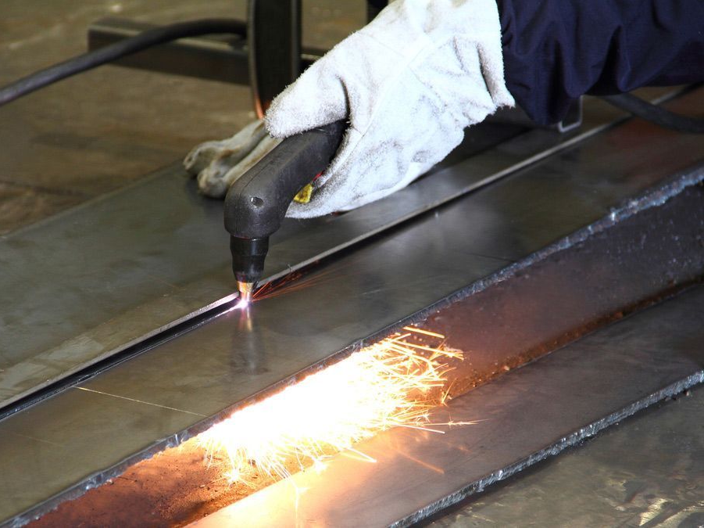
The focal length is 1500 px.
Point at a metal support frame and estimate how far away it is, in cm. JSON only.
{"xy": [256, 53], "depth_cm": 138.4}
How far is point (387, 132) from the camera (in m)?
1.048
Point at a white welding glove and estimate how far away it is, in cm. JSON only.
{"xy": [227, 158], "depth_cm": 122.3}
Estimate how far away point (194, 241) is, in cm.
114.9
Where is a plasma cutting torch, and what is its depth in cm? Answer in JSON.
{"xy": [272, 197], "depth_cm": 99.9}
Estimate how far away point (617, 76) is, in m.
1.111
